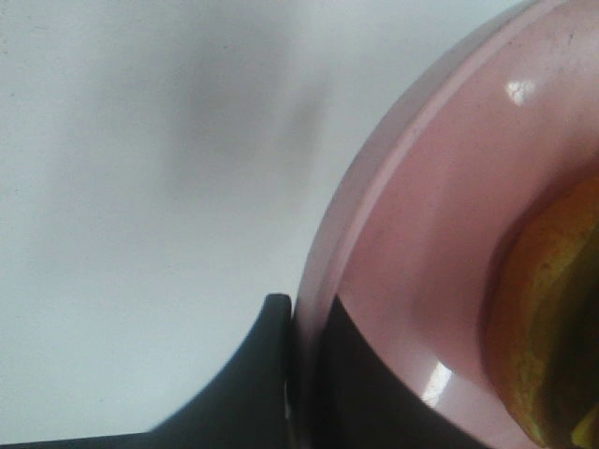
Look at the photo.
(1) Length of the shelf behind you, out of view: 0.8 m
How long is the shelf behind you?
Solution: The shelf behind you is 0.8 m long.
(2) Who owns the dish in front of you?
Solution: I can't tell from the photo who owns the dish.
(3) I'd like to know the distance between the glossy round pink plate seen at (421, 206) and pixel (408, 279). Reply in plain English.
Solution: The real-world distance between the glossy round pink plate seen at (421, 206) and pixel (408, 279) is approximately 2cm.
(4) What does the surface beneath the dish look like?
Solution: A plain, pale grey-white surface
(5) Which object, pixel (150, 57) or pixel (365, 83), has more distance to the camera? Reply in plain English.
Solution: Of the two, pixel (150, 57) and pixel (365, 83), the farther is pixel (365, 83).
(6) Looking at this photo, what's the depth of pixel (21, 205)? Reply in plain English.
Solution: Pixel (21, 205) is at a depth of 18cm.
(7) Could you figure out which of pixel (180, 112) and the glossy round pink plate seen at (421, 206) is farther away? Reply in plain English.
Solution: Between pixel (180, 112) and the glossy round pink plate seen at (421, 206), the object deeper in the scene is pixel (180, 112).
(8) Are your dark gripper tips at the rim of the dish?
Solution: Yes, they are
